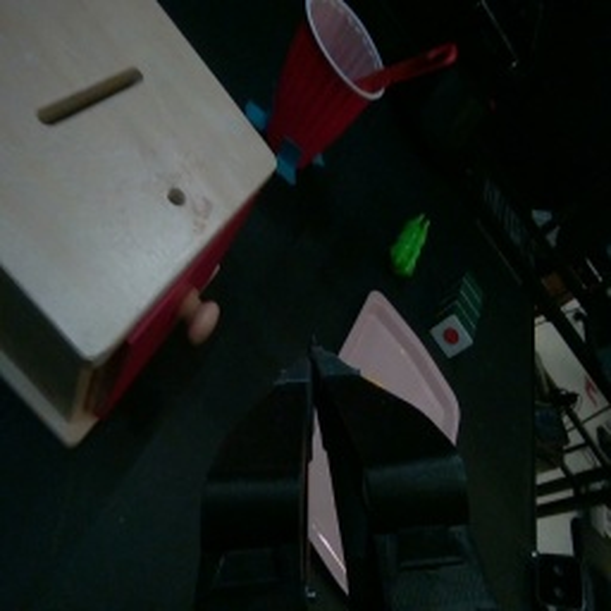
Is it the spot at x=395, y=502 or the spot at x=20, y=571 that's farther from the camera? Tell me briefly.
That's the spot at x=20, y=571.
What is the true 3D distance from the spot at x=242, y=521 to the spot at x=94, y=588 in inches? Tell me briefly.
6.7 inches or so.
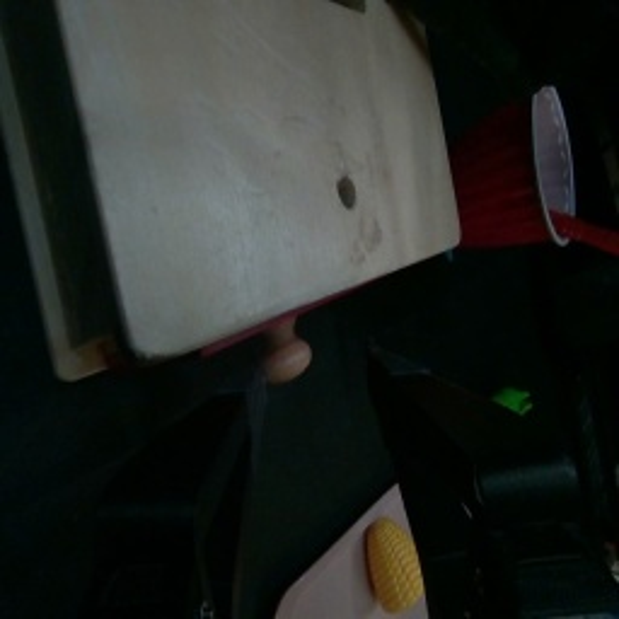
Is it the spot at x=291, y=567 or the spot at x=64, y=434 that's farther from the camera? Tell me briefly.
That's the spot at x=291, y=567.
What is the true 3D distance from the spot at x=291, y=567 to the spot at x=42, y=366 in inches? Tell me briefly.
5.6 inches or so.
